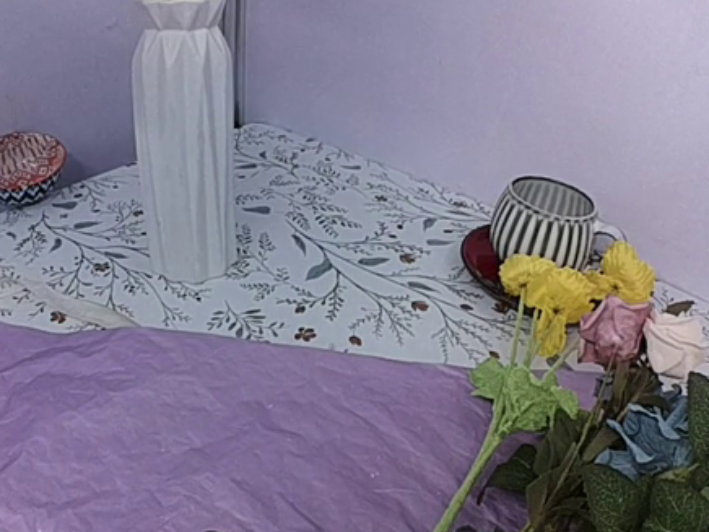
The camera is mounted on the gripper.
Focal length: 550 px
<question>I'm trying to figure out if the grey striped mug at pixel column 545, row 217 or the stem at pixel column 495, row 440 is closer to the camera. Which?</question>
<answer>The closer one is the stem.</answer>
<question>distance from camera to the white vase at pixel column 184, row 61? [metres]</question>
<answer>Somewhere near 0.372 metres.</answer>
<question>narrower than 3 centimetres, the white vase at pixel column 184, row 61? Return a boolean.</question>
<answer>false</answer>
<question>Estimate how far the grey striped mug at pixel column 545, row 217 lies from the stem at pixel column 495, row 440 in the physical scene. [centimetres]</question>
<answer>roughly 21.8 centimetres</answer>
